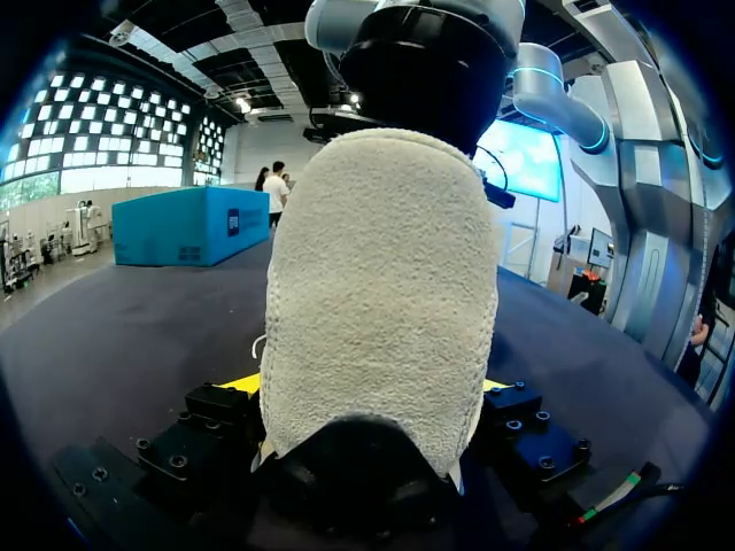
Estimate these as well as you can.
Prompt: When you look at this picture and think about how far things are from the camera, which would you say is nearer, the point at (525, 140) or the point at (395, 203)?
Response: point at (395, 203)

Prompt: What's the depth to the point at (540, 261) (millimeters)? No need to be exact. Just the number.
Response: 2834

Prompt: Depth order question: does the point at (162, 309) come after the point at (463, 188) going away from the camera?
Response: yep

